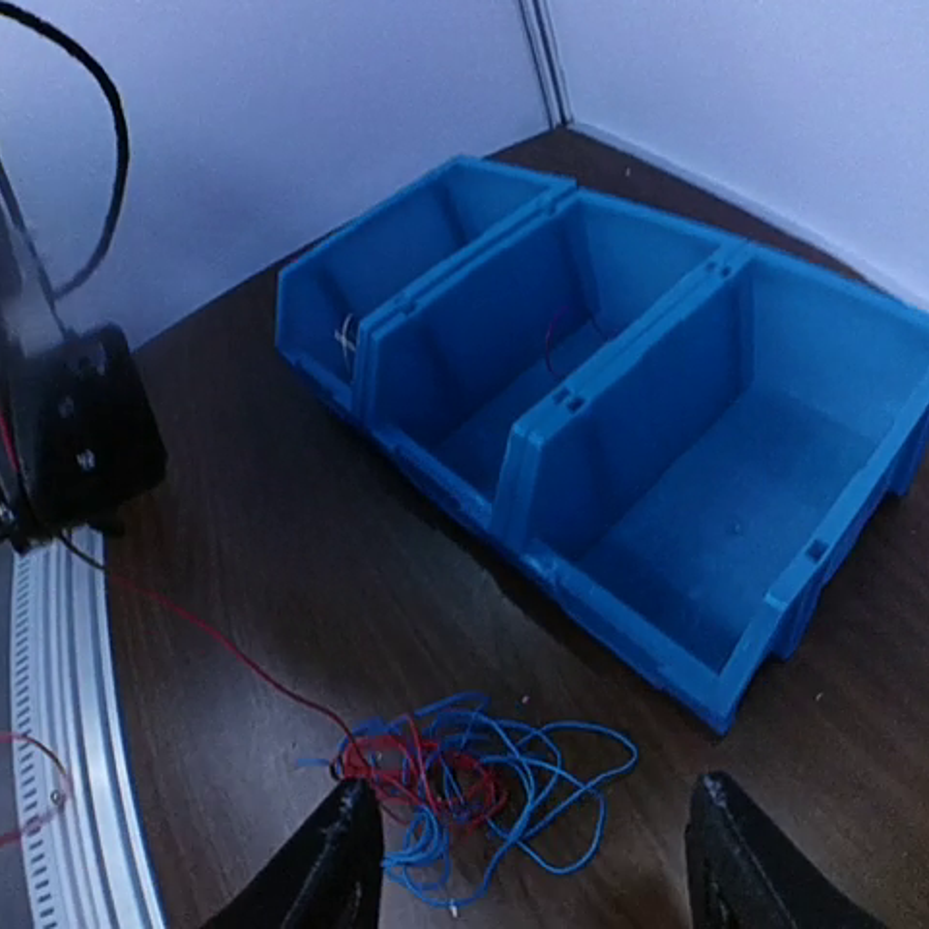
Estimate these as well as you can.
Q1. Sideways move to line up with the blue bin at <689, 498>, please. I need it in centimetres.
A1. right by 10.5 cm

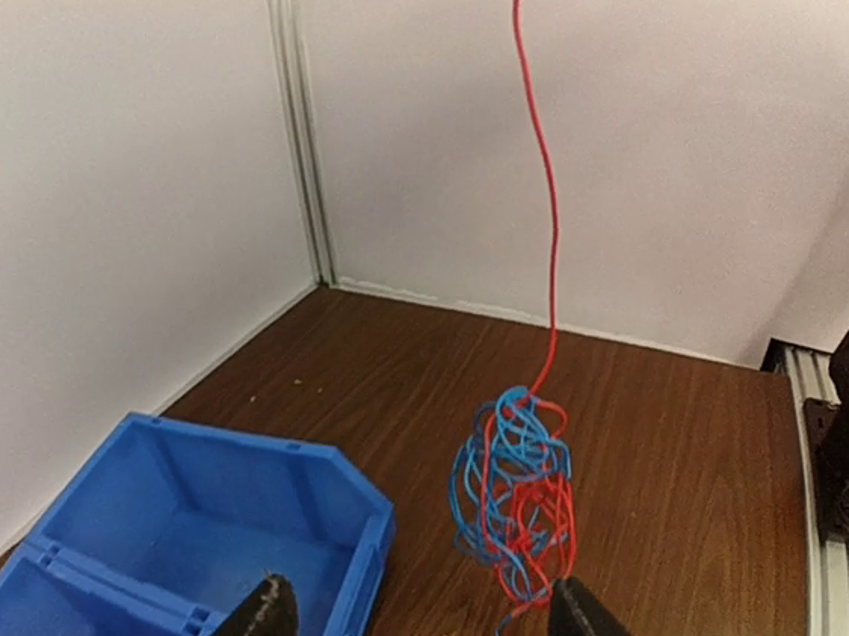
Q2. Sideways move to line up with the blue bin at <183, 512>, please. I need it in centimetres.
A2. left by 22.8 cm

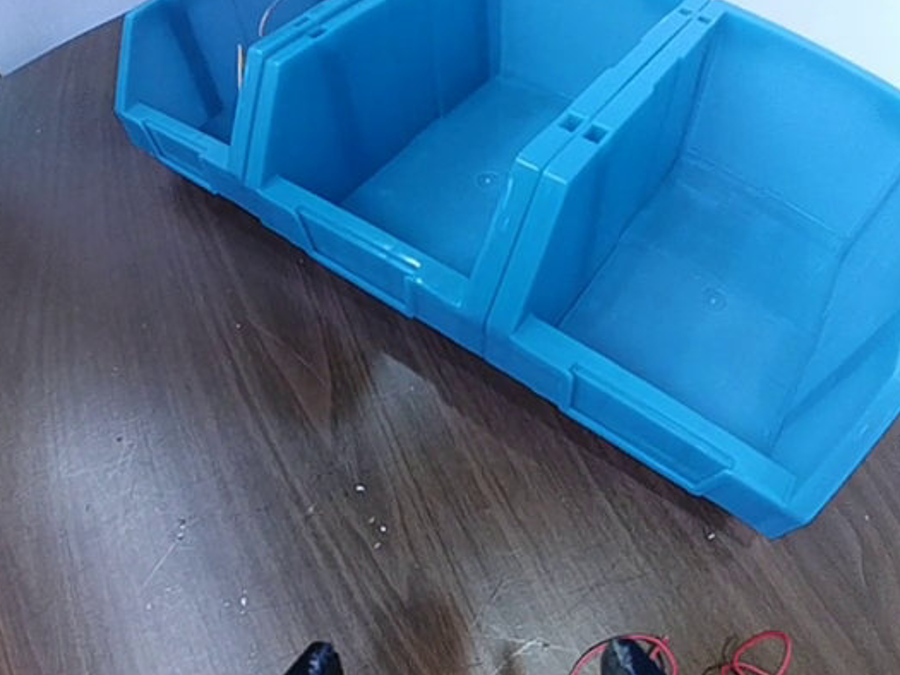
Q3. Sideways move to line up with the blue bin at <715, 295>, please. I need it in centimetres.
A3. right by 13.8 cm

